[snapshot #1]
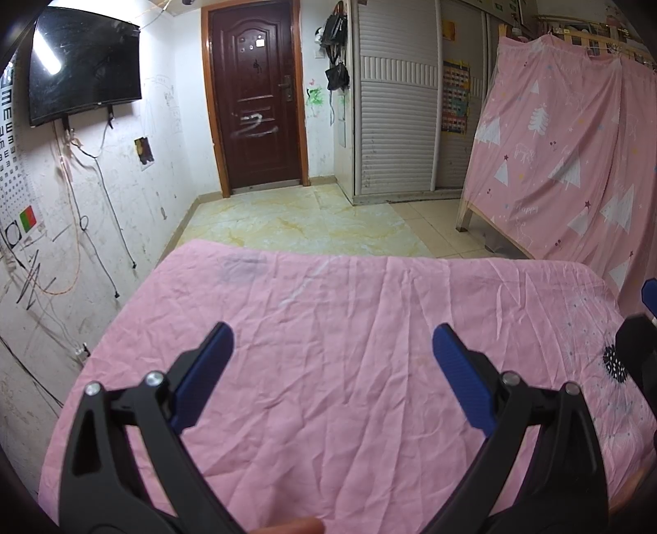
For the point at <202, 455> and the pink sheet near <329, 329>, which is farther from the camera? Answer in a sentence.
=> Given the point at <202, 455> and the pink sheet near <329, 329>, the farther one from the lens is the pink sheet near <329, 329>.
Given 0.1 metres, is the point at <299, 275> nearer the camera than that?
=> no
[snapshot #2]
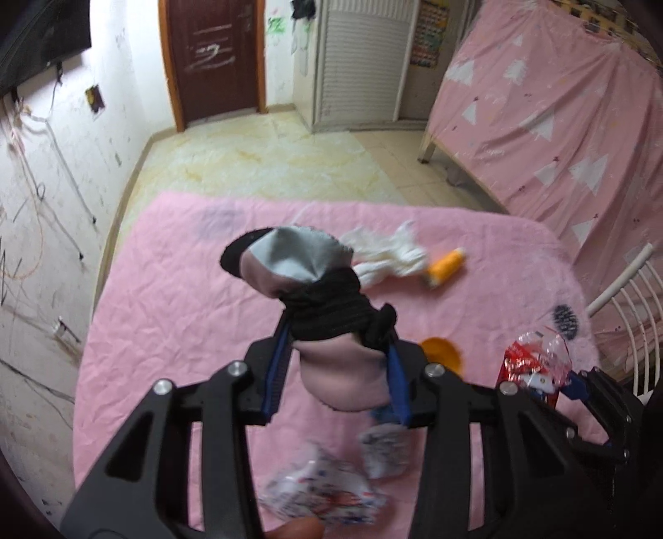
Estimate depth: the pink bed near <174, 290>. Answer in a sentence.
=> In this image, the depth of the pink bed near <174, 290> is roughly 0.193 metres.
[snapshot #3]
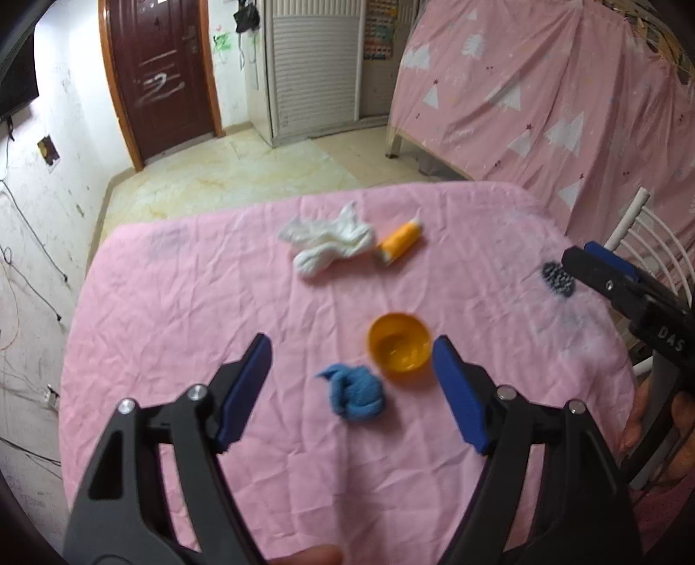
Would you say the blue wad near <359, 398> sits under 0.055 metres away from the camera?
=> no
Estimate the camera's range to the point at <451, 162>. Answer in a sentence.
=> The distance between the lens and the point at <451, 162> is 1.365 metres.
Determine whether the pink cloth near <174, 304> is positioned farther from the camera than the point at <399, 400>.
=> yes
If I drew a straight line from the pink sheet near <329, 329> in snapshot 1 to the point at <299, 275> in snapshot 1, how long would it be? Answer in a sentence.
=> The point at <299, 275> in snapshot 1 lies at a distance from the pink sheet near <329, 329> in snapshot 1 of about 0.068 metres.
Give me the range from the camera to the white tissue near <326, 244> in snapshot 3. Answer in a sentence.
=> Looking through the camera, the white tissue near <326, 244> in snapshot 3 is about 0.203 metres away.
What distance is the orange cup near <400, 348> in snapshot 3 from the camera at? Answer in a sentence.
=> The orange cup near <400, 348> in snapshot 3 appears at a camera distance of 0.174 metres.
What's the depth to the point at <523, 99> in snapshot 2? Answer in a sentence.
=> The camera's distance to the point at <523, 99> in snapshot 2 comes out to 0.858 metres.
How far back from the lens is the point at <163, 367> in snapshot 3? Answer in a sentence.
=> Relative to the camera, the point at <163, 367> in snapshot 3 sits at a depth of 0.151 metres.
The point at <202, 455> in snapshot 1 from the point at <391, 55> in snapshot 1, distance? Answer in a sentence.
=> The distance of the point at <202, 455> in snapshot 1 from the point at <391, 55> in snapshot 1 is about 2.128 metres.
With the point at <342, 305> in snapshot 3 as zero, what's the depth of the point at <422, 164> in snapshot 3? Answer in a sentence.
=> Along the optical axis, the point at <422, 164> in snapshot 3 lies beyond the point at <342, 305> in snapshot 3 by 1.499 metres.
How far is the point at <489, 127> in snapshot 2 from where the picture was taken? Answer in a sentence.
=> Relative to the camera, the point at <489, 127> in snapshot 2 sits at a depth of 1.107 metres.
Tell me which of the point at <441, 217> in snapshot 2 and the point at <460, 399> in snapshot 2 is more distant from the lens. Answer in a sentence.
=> Of the point at <441, 217> in snapshot 2 and the point at <460, 399> in snapshot 2, the more remote from the camera is the point at <441, 217> in snapshot 2.
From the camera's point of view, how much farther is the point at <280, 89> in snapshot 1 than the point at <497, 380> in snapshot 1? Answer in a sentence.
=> Compared with the point at <497, 380> in snapshot 1, the point at <280, 89> in snapshot 1 is farther from the lens by 1.844 metres.
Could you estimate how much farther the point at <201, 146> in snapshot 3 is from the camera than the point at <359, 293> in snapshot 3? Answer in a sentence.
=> From the camera, the point at <201, 146> in snapshot 3 is more distant than the point at <359, 293> in snapshot 3 by 1.698 metres.
